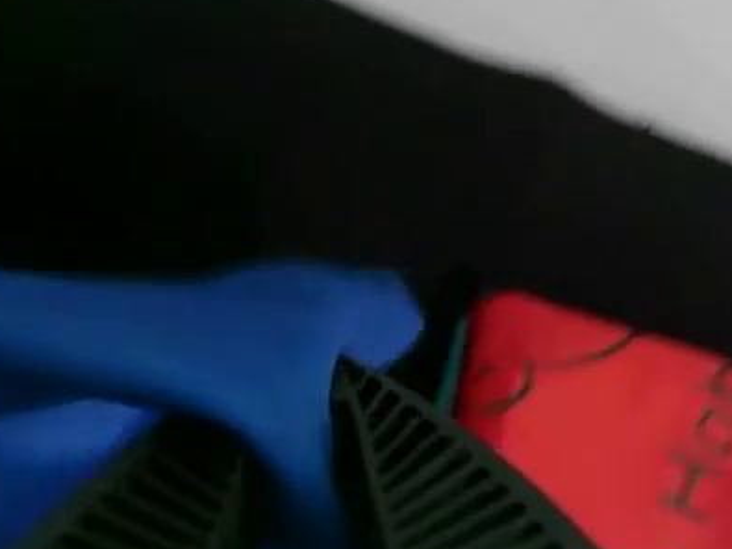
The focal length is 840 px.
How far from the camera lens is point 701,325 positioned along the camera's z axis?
326 millimetres

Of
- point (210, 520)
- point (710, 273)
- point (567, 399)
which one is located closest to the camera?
point (210, 520)

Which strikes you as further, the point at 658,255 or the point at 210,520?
the point at 658,255

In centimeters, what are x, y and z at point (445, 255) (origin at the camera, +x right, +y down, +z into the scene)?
(2.9, -0.7, 30.8)

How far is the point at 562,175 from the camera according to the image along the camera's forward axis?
1.094 feet

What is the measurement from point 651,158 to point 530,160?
0.054 m

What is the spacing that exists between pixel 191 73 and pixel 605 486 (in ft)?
0.648

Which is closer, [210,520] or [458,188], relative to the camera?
[210,520]

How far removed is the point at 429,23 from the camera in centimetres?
33.8

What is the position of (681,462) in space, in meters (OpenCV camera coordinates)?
(0.091, 0.054, 0.249)

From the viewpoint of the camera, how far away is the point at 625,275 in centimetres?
32.5

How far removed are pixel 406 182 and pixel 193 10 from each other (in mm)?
105

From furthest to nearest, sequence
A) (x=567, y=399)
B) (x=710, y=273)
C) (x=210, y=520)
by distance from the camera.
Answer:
(x=710, y=273) > (x=567, y=399) > (x=210, y=520)

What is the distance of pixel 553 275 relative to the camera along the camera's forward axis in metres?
0.317

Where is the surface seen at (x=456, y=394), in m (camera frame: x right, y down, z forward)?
(0.028, 0.037, 0.265)

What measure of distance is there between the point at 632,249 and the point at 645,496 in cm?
11.6

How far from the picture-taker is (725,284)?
337 mm

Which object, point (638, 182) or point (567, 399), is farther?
point (638, 182)

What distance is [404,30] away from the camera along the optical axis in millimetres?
338

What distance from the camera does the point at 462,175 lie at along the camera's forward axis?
0.322m

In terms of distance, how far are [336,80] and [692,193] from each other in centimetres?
15.3

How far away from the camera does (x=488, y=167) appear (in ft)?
1.068

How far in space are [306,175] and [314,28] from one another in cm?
6.5
